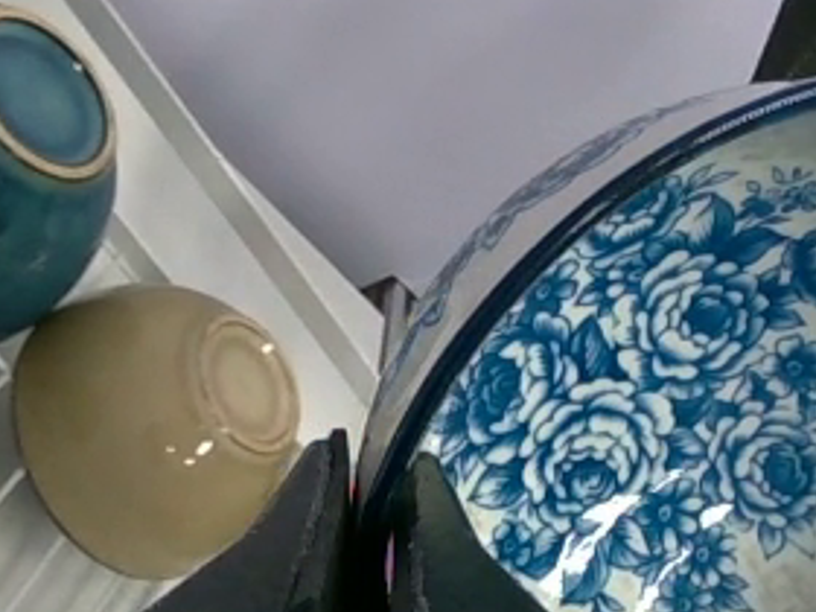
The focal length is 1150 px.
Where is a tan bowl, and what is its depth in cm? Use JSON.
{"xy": [155, 394], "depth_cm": 38.3}
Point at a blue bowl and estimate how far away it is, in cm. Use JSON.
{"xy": [797, 386], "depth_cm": 18.4}
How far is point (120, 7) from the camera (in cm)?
61.6
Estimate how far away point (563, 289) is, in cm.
16.6
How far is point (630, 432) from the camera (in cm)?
18.2
